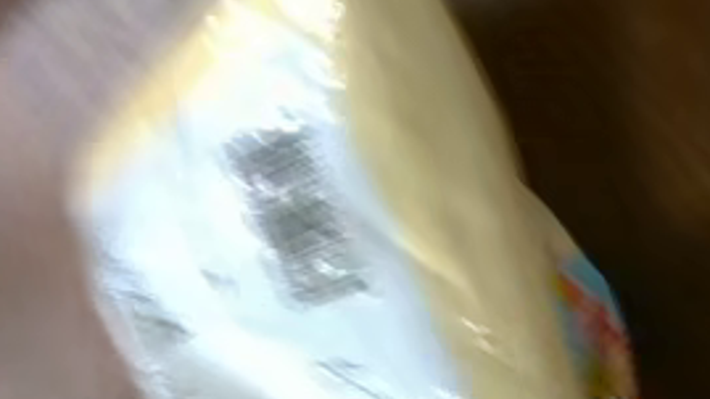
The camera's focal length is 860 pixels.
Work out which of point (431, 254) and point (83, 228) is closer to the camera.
point (431, 254)
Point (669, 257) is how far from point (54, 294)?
7.2 inches
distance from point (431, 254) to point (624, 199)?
2.2 inches
